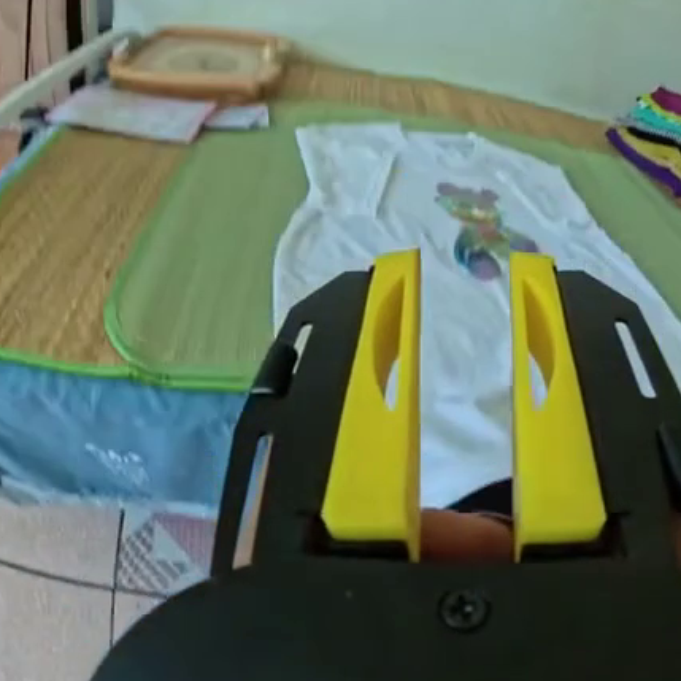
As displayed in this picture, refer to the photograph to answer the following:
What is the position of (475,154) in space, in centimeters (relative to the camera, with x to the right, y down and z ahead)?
(36.5, -52.1, 113.4)

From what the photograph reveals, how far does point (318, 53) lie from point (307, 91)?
258mm

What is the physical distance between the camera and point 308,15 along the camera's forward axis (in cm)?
129.7

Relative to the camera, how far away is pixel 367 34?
1341 mm

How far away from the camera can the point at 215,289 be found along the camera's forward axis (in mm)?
737

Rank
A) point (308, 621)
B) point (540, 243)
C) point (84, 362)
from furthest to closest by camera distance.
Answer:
point (540, 243) → point (84, 362) → point (308, 621)

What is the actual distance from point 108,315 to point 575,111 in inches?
69.87

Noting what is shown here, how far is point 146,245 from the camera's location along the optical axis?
0.78 metres

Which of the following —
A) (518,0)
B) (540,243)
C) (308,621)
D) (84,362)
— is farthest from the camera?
(518,0)

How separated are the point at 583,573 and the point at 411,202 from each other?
3.219ft

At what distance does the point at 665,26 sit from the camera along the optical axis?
3.615 feet

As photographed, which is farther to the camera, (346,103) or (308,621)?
(346,103)

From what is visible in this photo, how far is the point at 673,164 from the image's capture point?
3.591 feet

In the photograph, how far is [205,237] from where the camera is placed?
0.81 metres

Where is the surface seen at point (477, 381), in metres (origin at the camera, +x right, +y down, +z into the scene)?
(0.204, 0.066, 0.657)

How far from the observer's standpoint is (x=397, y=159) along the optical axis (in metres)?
1.07

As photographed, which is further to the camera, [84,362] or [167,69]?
[167,69]

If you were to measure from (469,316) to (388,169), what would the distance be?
493 millimetres

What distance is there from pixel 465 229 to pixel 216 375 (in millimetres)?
599

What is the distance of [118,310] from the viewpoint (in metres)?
0.69

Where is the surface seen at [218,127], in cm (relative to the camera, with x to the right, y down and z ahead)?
(-34.4, -53.4, 108.2)

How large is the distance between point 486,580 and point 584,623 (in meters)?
0.01

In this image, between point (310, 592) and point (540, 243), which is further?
point (540, 243)
